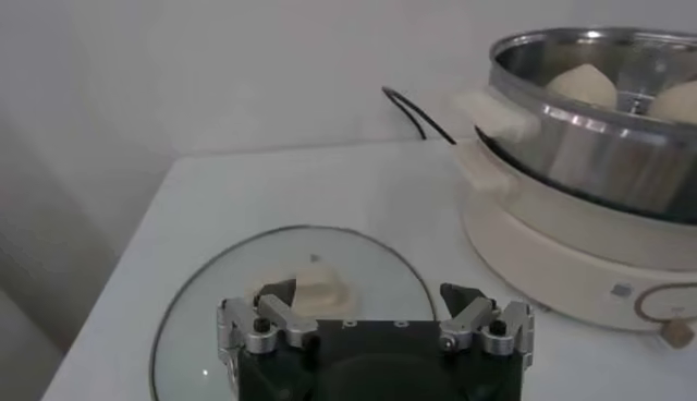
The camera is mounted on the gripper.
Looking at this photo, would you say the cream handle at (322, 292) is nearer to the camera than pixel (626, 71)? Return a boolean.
True
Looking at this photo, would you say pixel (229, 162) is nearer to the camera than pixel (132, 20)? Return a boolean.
False
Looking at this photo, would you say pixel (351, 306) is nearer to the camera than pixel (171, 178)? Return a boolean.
True
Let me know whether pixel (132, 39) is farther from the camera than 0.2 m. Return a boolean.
True
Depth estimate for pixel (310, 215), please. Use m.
0.517
